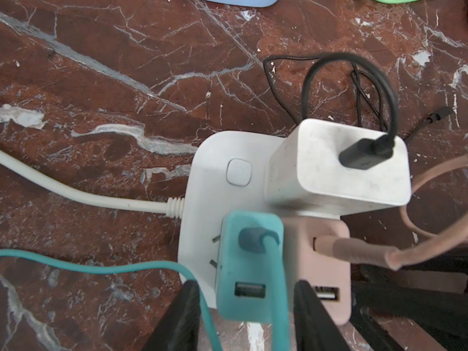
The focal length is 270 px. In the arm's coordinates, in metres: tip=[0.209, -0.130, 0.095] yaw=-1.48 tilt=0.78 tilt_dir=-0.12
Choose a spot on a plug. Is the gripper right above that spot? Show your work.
Plug: at (244, 267)
Spot straight below the gripper: (237, 290)
Offset right in the picture ≈ 0.003 m
Offset up in the picture ≈ 0.008 m
Picture right, in the arm's axes = (cos(yaw), sin(yaw)) = (cos(-1.48), sin(-1.48)) = (0.091, -0.996)
Picture up, in the arm's axes = (-sin(yaw), cos(yaw)) = (0.996, 0.091)
Move = offset right · picture right + offset up · picture up = 0.003 · (0.091, -0.996) + 0.008 · (0.996, 0.091) = (0.008, -0.002) m
New position = tip + move = (0.209, -0.130) + (0.008, -0.002) = (0.217, -0.132) m
Length of the move = √(0.008² + (-0.002)²) = 0.008 m
Lined up (within 0.02 m)? 0.008 < 0.02, so yes
